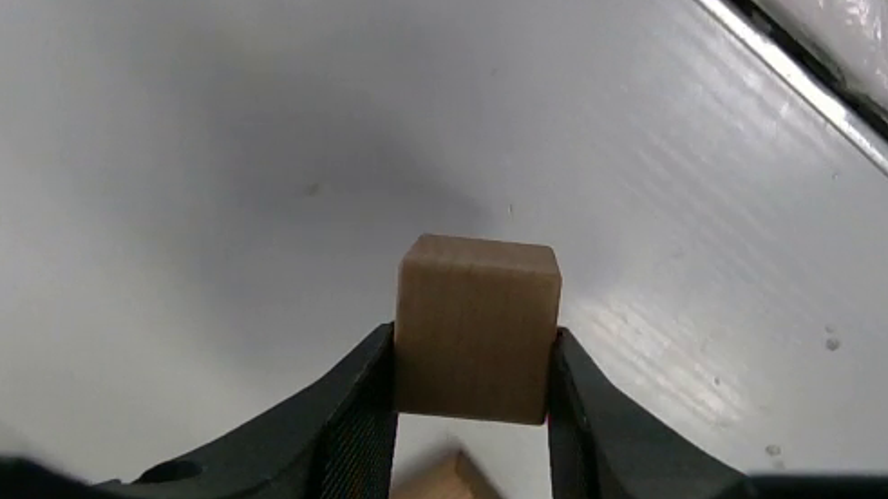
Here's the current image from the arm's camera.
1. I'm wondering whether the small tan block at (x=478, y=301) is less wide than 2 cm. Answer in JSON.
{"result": false}
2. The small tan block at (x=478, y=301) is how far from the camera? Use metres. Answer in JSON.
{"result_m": 0.136}
